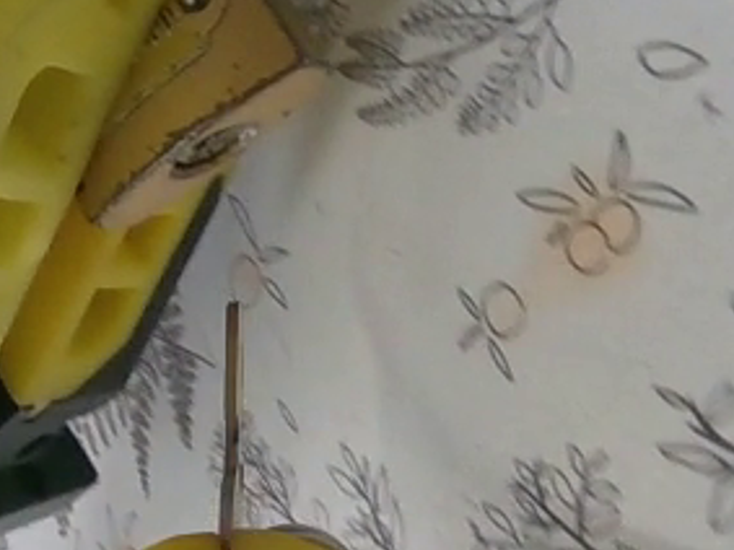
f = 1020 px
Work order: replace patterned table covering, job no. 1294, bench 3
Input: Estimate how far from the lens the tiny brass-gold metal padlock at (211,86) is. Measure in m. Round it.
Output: roughly 0.10 metres
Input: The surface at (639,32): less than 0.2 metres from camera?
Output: yes
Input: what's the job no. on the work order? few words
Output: Job no. 1294
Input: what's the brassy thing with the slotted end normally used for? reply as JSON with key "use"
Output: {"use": "locking things shut, such as a gate, box or locker"}
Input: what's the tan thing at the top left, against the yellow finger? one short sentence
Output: It looks like a brass padlock with its keyhole end showing.
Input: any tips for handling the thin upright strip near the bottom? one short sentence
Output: Grip it gently and avoid sideways force so it doesn't bend.
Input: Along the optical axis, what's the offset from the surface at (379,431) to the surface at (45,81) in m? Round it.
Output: roughly -0.03 metres
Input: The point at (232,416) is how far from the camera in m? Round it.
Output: roughly 0.15 metres
